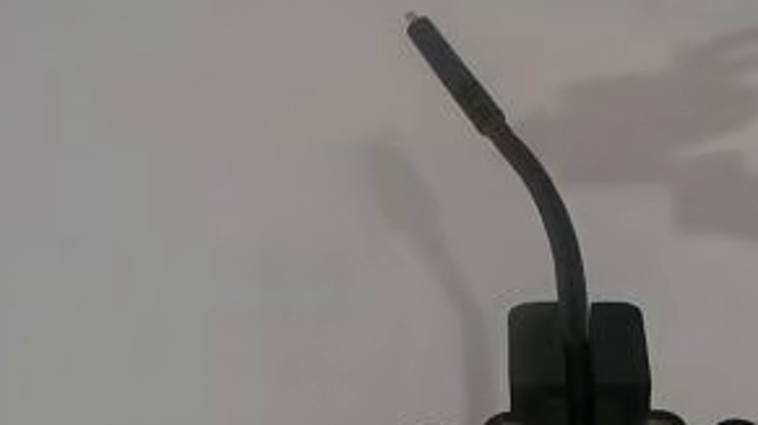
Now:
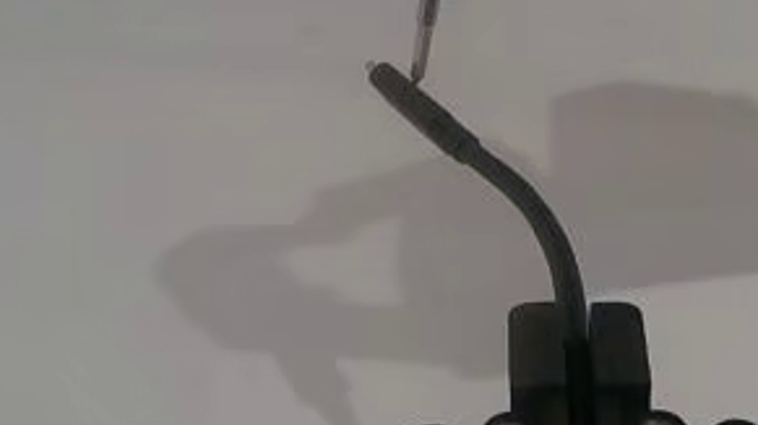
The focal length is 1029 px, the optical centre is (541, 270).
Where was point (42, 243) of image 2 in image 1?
[190, 182]
